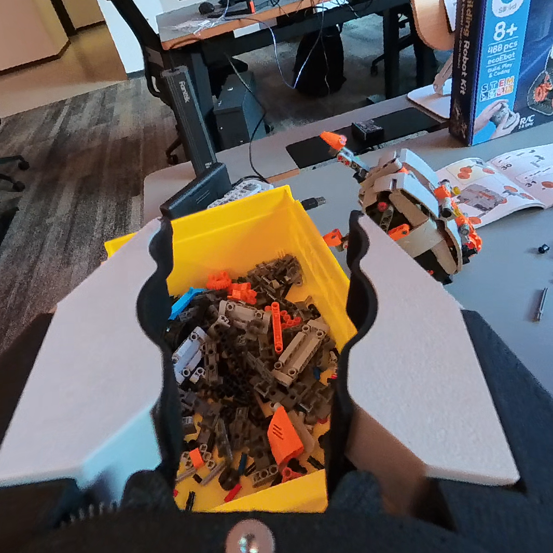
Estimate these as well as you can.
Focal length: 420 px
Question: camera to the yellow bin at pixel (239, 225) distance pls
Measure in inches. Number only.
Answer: 18.5

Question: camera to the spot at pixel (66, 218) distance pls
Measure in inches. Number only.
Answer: 89.4

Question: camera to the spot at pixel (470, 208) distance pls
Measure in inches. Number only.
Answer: 20.3

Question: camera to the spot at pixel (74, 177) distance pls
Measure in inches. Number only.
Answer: 105.1

